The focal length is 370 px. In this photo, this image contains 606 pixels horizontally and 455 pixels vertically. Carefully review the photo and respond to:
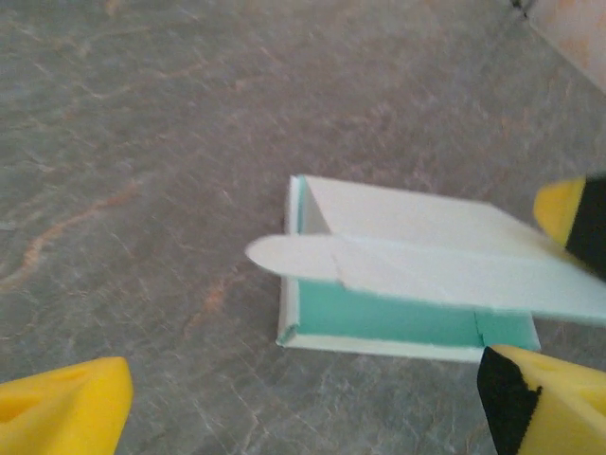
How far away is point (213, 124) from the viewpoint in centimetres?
31.3

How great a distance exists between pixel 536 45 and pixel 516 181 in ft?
0.96

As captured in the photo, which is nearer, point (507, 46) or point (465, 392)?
point (465, 392)

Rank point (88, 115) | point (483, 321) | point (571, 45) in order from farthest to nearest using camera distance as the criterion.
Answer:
point (571, 45)
point (88, 115)
point (483, 321)

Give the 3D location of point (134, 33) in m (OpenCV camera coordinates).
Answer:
(-0.156, -0.186, 0.353)

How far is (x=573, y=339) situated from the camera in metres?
0.28

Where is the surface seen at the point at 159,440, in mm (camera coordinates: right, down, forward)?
(-72, 110, 192)

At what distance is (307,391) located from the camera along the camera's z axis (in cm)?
21.9

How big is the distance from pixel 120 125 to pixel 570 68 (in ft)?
1.87

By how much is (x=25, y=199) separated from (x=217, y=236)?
0.13m

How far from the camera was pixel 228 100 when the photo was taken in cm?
33.2

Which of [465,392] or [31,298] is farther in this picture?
[465,392]

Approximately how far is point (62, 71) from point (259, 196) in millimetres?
200

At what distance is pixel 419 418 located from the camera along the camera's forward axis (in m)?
0.23

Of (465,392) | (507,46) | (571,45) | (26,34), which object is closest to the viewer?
(465,392)

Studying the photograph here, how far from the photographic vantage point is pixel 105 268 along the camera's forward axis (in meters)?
0.23

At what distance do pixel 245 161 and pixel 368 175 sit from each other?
0.345 ft

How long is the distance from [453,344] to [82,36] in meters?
0.40

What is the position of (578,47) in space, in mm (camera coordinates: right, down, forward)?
(442, -285, 584)

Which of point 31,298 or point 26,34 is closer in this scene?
point 31,298

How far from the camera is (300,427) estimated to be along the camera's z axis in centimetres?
20.8

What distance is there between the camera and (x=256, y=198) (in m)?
0.28

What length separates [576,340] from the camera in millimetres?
277
